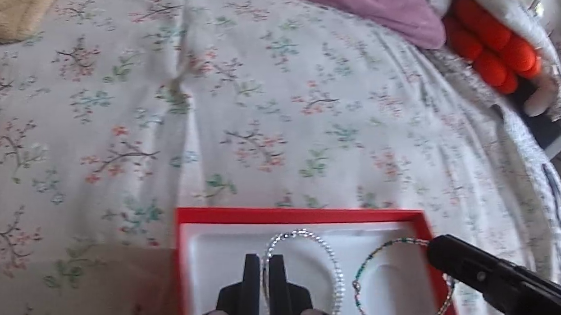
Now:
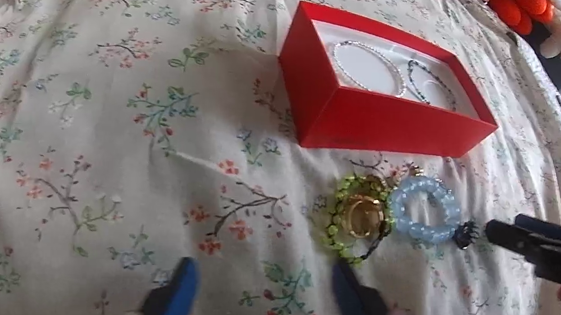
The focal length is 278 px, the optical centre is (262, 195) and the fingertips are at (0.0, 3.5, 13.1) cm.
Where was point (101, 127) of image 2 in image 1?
out of view
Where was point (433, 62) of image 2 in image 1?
[389, 230]
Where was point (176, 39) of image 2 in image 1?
[56, 234]
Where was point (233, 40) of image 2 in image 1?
[114, 240]
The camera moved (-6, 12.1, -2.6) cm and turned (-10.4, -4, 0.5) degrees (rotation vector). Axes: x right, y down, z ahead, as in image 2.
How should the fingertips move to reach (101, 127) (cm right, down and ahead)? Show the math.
In image 1: out of view, so can't triangulate
Depth by eye ≈ 14.9 cm
Right of the camera ≈ -10.0 cm
Down from the camera ≈ -4.2 cm
Offset = (right, down, depth) - fingertips = (-10.0, -4.2, 14.9) - (0.0, 3.5, 13.1) = (-10.0, -7.7, 1.8) cm
If I closed now, would that point be between the fingertips? no
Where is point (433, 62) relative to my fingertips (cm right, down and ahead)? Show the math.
In image 1: (389, 230)
Lens distortion: too large to triangulate
Depth by eye ≈ 21.0 cm
Right of the camera ≈ 16.6 cm
Down from the camera ≈ -12.9 cm
Offset = (right, down, depth) - fingertips = (16.6, -12.9, 21.0) - (0.0, 3.5, 13.1) = (16.6, -16.4, 7.9) cm
If I closed now, would that point be between the fingertips? no
